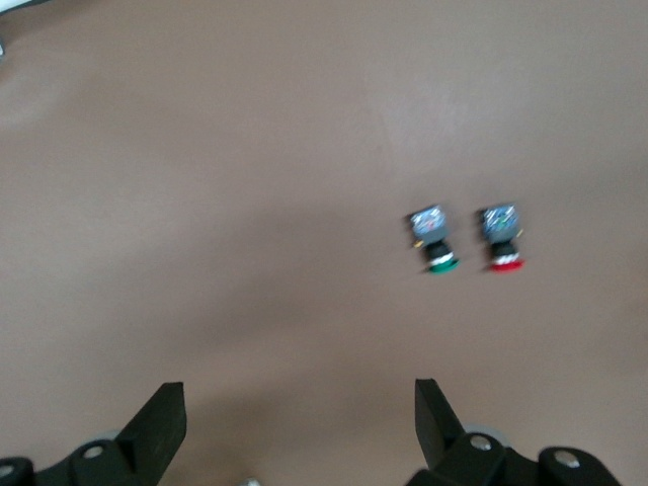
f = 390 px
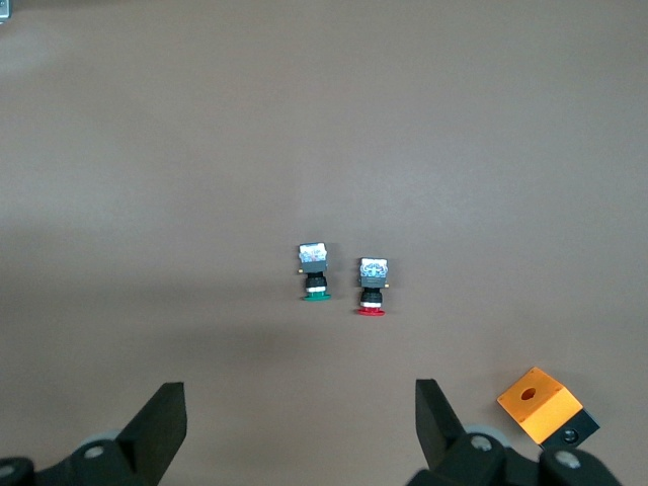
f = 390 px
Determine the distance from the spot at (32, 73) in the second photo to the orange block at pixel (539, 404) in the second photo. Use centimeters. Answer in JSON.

{"result_cm": 82.1}

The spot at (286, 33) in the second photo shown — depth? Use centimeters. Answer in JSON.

{"result_cm": 54.2}

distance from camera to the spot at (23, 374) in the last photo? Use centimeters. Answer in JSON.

{"result_cm": 57.7}

